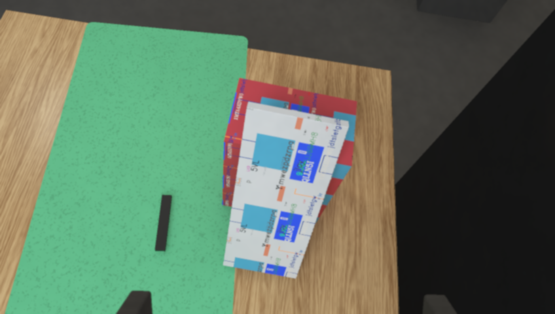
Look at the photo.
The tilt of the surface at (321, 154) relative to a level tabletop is 68°.
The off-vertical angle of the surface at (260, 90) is 90°.
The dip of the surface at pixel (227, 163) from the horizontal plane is 90°.
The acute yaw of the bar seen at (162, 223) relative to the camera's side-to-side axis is 90°.
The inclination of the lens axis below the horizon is 62°.
